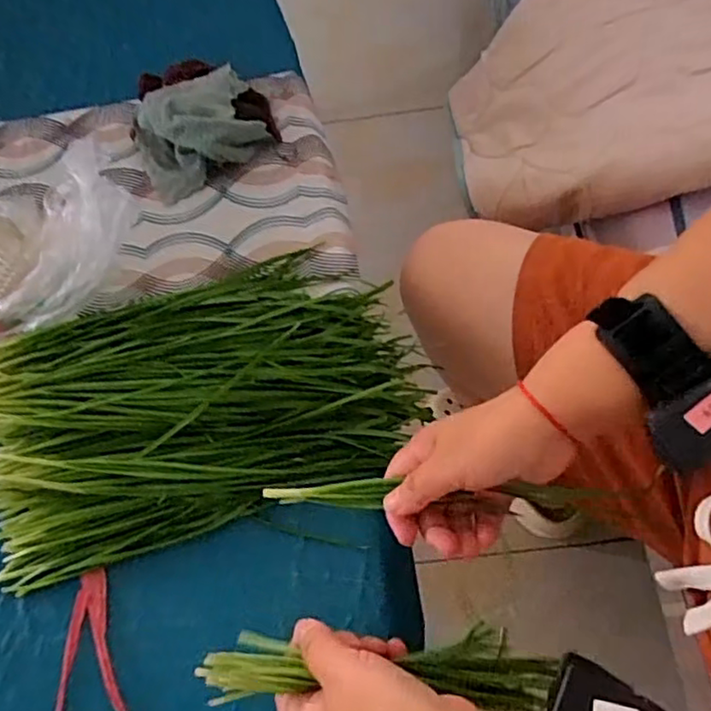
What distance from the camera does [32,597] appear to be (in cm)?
45.5

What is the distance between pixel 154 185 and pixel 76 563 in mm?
332

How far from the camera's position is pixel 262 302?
0.513 m

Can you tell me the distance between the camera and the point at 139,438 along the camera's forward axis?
1.514 feet

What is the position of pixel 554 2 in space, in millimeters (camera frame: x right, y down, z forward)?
(229, -407, 730)

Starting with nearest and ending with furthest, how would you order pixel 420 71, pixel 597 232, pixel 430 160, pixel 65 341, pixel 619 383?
pixel 619 383, pixel 65 341, pixel 597 232, pixel 430 160, pixel 420 71

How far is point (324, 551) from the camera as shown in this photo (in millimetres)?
454

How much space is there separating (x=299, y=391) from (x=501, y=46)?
537mm

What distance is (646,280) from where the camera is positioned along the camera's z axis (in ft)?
1.166

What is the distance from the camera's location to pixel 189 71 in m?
0.594

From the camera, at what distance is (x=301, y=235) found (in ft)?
1.833

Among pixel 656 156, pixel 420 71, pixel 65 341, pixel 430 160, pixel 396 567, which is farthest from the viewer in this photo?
pixel 420 71

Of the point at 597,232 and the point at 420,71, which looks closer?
the point at 597,232

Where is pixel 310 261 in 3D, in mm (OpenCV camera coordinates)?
(-38, -80, 541)

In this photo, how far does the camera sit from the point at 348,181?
1.025m

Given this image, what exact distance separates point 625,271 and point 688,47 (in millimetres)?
331

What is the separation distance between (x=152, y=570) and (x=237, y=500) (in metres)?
0.078

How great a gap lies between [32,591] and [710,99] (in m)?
0.723

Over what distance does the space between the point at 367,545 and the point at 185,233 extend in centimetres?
31.4

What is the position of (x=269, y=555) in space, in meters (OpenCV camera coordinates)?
(-0.062, 0.144, 0.457)

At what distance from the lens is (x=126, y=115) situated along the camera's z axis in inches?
24.12

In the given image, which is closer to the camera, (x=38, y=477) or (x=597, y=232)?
(x=38, y=477)

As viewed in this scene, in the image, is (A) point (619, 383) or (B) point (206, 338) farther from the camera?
(B) point (206, 338)
